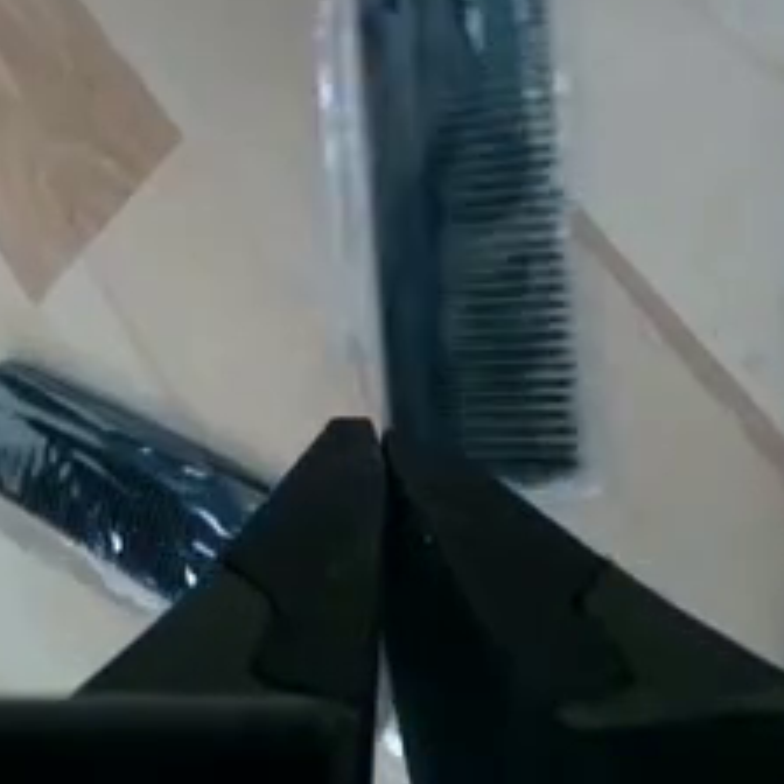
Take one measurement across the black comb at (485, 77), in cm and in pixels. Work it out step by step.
Real size ≈ 3.0 cm
Edges: (365, 86), (553, 72)
Size in the image = √((553 − 365)² + (86 − 72)²) = 189 px
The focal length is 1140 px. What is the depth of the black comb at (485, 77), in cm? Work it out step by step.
Depth = focal length × real size / size in the image = 1140 × 3.0 / 189 = 18.1 cm
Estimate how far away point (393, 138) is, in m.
0.182
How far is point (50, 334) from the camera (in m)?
0.217
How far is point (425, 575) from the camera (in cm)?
8.2
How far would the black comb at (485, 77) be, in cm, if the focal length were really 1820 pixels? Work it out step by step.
Depth = focal length × real size / size in the image = 1820 × 3.0 / 189 = 28.9 cm
